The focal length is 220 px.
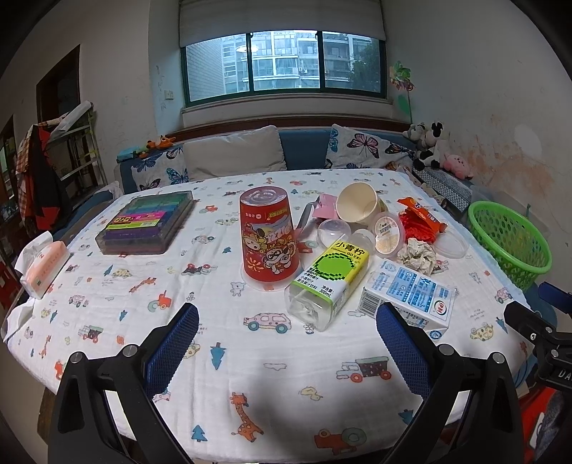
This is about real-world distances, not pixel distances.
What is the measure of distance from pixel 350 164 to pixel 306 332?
3.947 ft

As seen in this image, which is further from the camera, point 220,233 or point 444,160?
point 444,160

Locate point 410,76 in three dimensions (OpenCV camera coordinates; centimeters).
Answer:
(89.9, -120.3, 104.3)

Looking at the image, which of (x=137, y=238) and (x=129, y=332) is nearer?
(x=129, y=332)

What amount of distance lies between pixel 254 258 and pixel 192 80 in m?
2.317

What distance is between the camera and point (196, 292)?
0.281 meters

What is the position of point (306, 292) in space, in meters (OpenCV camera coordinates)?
(0.021, 0.050, 0.221)

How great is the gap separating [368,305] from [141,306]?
11.91 inches

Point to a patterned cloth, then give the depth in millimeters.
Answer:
[107,285], 289 millimeters

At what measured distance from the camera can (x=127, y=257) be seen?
353 millimetres

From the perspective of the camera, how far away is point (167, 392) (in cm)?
16.3

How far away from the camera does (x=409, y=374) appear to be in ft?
0.217

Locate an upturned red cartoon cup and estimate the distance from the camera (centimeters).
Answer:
[270, 238], 24.9 centimeters

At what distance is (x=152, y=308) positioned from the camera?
0.255 meters

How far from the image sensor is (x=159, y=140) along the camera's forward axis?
4.135ft

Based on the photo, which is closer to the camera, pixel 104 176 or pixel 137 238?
pixel 137 238

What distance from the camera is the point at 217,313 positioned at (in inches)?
9.92

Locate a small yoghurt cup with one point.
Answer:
(388, 232)

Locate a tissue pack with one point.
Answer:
(44, 265)

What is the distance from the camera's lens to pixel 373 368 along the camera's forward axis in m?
0.182

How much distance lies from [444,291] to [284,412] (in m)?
0.214

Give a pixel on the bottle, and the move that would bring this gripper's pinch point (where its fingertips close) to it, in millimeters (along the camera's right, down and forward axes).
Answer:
(330, 281), offset (48, 7, 98)
